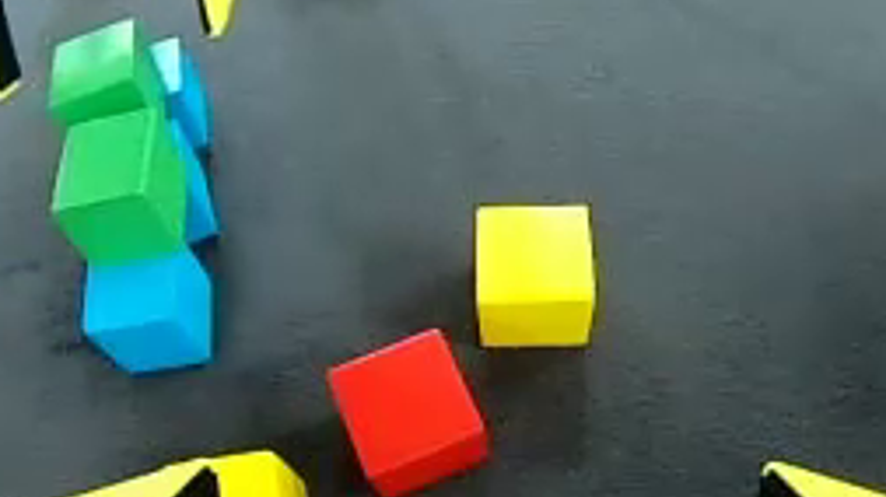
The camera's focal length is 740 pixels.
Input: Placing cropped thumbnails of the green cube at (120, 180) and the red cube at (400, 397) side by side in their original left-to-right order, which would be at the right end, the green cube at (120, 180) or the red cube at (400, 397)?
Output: the red cube
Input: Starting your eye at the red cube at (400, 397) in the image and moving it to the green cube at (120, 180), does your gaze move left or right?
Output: left
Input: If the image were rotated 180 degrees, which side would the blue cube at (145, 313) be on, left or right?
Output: right
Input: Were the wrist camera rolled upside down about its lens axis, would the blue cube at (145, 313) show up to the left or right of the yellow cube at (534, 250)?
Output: right
